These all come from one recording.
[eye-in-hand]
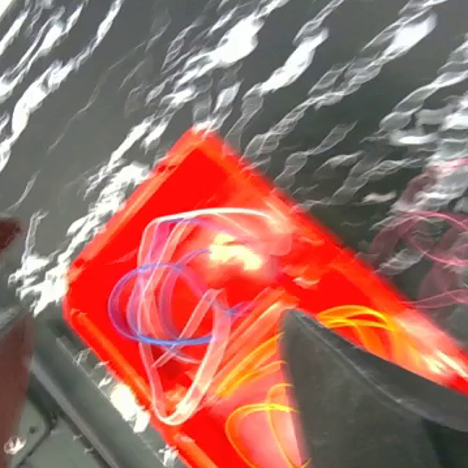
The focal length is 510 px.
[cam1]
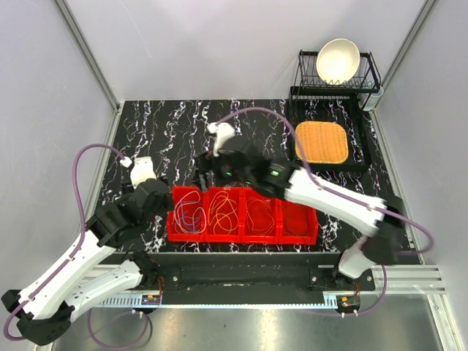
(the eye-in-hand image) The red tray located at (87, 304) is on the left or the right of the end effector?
left
